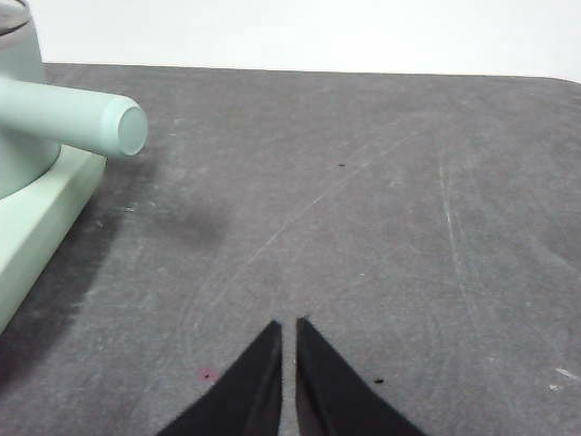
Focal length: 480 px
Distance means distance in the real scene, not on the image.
Measure how far pixel (136, 425) and pixel (156, 82) are from each other. -> Around 19.6 inches.
Say the depth of pixel (136, 425). -> Around 8.9 inches.
pixel (498, 336) vs pixel (370, 108), which is further away -> Pixel (370, 108).
Give me the range from the camera to pixel (156, 82). -> Around 24.7 inches.
In this picture, how far from the camera is pixel (386, 25)? -> Around 25.3 inches.
Is it pixel (495, 327) or pixel (526, 20) that's closer to the camera? -> Pixel (495, 327).
what is distance between pixel (386, 25) and pixel (498, 336) -> Around 19.1 inches.
What is the Euclidean distance between pixel (495, 327) and pixel (526, 20)? -> Around 19.9 inches.
